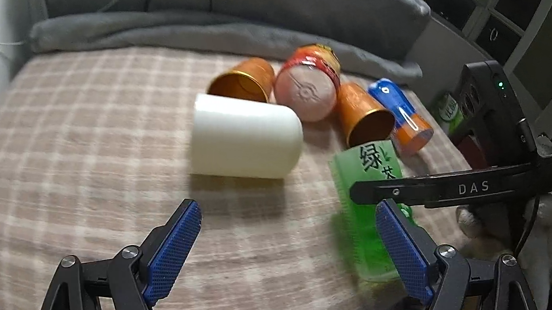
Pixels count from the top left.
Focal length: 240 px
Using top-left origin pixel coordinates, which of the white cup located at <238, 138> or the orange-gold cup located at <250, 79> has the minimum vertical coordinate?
The orange-gold cup
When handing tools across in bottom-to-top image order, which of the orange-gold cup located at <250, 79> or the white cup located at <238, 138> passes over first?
The white cup
